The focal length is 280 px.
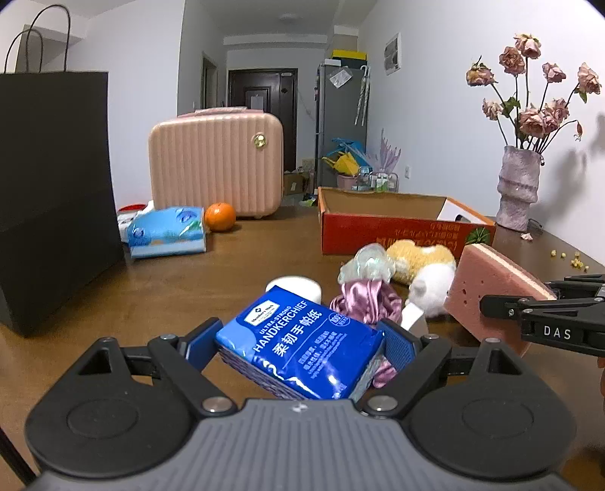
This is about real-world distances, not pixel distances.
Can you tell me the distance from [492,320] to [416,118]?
6.400 ft

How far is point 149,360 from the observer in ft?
0.282

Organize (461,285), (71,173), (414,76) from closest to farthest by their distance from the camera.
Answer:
1. (461,285)
2. (71,173)
3. (414,76)

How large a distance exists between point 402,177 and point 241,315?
2.190 m

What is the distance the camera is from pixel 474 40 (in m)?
0.892

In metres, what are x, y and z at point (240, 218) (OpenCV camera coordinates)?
(-0.140, -0.079, 0.643)

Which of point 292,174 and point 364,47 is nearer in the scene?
point 364,47

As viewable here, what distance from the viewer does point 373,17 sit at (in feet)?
7.400

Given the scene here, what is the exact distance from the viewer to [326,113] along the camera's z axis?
9.445 ft

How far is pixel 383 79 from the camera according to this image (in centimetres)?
225.8

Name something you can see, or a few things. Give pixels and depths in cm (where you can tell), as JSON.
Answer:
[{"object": "tall black paper bag", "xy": [57, 189]}, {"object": "pink ribbed case", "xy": [215, 173], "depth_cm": 57.9}, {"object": "light blue tissue pack", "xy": [166, 230], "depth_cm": 42.9}, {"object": "blue handkerchief tissue pack", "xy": [287, 329], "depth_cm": 13.3}]

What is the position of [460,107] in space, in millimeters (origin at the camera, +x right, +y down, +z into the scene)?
(850, -775, 1185)

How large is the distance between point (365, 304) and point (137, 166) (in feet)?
10.034

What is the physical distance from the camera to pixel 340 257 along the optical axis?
1.514 ft

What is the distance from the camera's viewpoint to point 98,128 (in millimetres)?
326

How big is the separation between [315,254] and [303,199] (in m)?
3.474

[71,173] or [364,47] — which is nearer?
[71,173]

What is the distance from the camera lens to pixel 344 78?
106.87 inches
